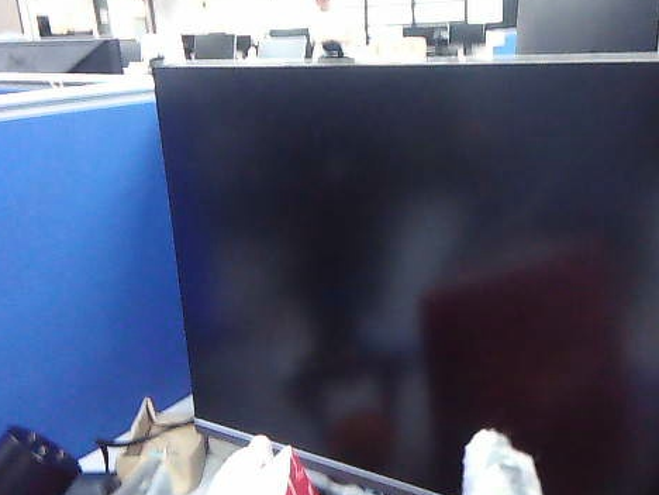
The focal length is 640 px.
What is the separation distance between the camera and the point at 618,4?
67.0cm

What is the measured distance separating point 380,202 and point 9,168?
471mm

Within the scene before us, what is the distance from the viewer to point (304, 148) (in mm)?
497

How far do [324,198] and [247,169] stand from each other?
7.6cm

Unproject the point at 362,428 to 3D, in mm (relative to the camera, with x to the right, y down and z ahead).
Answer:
(29, 154, 556)

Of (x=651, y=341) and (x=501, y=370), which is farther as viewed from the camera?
(x=501, y=370)

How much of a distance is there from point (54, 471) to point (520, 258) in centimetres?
35.8

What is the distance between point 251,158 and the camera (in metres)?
0.529

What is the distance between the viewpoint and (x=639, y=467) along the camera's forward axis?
434 mm

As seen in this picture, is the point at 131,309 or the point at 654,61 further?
the point at 131,309

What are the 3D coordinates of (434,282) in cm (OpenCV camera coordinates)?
(7.8, 2.6, 47.4)

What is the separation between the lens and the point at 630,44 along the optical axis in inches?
26.04

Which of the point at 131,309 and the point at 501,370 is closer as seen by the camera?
the point at 501,370

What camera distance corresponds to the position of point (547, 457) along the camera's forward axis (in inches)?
18.50

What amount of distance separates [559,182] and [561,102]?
5.1cm

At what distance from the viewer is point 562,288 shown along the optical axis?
0.423 m

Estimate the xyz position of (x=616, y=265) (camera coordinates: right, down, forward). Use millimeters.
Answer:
(183, 12, 400)

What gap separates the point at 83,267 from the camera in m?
0.823

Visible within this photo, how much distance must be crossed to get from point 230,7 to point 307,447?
667.9cm

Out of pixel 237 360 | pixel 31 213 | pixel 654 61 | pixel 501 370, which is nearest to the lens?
pixel 654 61

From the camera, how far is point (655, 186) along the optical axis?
373mm

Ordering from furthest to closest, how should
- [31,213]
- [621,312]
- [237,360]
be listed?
[31,213] > [237,360] > [621,312]

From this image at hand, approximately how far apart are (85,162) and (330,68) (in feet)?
1.471
